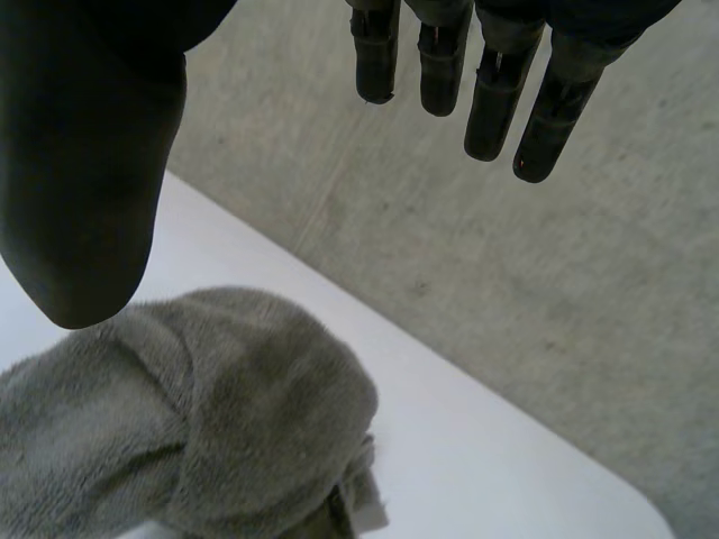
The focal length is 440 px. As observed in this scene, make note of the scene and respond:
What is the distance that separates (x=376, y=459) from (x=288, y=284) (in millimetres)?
285

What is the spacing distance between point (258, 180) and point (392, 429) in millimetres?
460

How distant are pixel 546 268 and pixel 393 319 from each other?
0.238 m

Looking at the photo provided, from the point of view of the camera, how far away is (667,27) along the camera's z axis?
53.1cm

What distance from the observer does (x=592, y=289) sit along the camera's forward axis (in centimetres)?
60.4

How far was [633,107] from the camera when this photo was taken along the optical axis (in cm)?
55.5

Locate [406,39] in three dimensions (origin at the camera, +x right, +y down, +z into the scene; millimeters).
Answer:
(73, -325, 633)

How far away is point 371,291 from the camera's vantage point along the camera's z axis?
711mm

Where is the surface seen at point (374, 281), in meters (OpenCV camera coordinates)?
(0.030, 0.025, 0.706)

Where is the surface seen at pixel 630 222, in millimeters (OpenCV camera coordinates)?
(362, -56, 577)

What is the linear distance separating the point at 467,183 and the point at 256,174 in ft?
1.140

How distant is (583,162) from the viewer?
583 millimetres

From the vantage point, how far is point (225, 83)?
0.738 meters

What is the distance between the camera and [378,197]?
68.3cm

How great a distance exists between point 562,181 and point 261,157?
18.27 inches

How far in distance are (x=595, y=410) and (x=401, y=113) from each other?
51.2cm

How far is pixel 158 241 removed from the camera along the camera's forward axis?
1.859ft

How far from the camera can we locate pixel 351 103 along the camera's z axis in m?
0.674
